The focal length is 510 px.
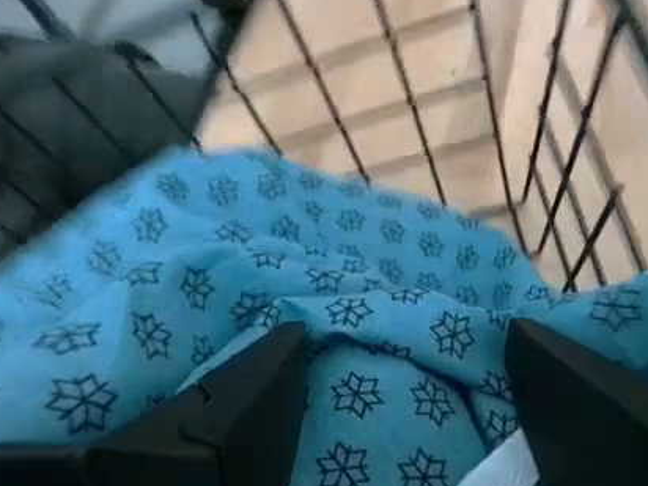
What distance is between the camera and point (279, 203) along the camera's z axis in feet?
0.497

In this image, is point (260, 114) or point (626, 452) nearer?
point (626, 452)

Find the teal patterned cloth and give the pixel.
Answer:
(321, 266)

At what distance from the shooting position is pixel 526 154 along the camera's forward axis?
231mm

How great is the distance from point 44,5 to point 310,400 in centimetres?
110.4

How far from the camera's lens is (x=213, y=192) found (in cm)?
15.0

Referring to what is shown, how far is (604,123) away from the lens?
222 millimetres

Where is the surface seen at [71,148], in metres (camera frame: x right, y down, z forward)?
(-0.347, -0.130, 0.723)

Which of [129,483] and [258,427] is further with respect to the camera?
[258,427]

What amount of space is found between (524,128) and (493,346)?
160 mm

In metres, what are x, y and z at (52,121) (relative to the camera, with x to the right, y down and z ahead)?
(-0.367, -0.164, 0.713)

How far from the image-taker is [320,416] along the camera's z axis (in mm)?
103

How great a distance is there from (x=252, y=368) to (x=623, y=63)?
0.239m

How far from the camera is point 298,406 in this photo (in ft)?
0.305

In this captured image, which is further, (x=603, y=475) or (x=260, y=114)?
(x=260, y=114)

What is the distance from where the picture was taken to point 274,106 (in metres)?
0.308

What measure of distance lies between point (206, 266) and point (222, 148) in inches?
8.07

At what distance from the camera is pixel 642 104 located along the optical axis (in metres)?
0.219
